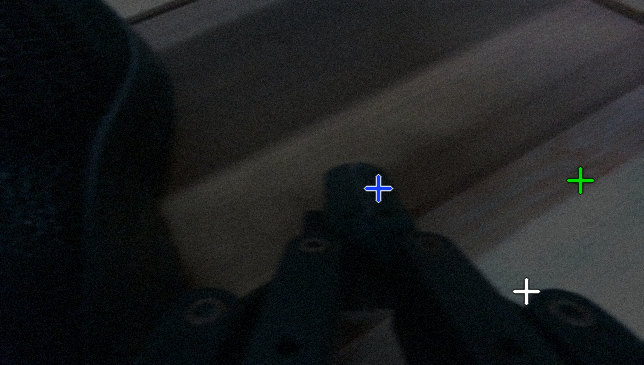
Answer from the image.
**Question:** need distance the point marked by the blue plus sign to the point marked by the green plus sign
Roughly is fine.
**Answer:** 8 centimeters

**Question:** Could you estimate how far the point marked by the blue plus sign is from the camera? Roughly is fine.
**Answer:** 9 centimeters

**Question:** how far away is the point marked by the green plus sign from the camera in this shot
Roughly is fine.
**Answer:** 11 centimeters

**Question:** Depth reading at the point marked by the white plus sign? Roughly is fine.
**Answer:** 10 centimeters

